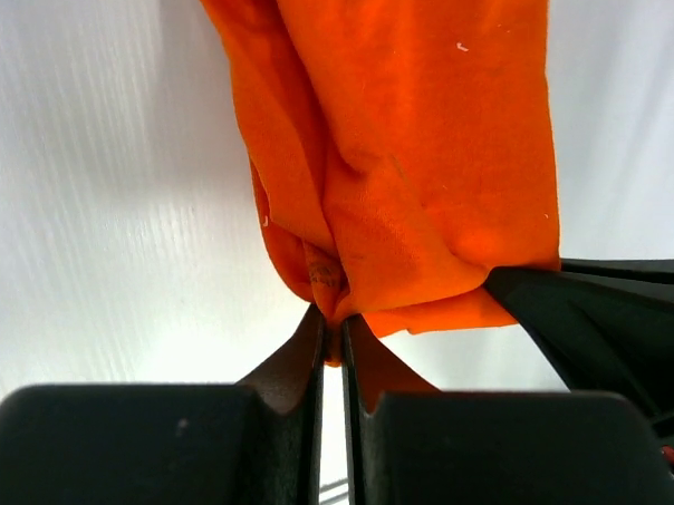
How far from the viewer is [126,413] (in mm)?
34

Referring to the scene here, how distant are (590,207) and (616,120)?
0.06m

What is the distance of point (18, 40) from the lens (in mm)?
147

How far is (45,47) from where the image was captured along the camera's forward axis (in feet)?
0.49

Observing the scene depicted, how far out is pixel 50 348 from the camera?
0.645 ft

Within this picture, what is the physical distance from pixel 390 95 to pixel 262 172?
0.181ft

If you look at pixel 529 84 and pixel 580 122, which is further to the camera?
pixel 580 122

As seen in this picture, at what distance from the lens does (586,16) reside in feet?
0.77

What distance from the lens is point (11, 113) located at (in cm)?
15.4

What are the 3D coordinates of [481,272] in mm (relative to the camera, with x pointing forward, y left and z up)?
(182, -60, -8)

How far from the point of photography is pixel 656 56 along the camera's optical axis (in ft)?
0.88

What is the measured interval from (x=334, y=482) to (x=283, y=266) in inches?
9.58

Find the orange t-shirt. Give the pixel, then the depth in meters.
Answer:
[430,155], 0.166 meters

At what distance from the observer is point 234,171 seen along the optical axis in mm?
195

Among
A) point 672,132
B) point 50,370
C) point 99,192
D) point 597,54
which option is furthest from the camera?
point 672,132

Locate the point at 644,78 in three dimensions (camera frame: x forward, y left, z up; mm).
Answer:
(274, -195, 110)

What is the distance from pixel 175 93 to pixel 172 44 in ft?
0.06

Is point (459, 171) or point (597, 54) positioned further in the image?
point (597, 54)
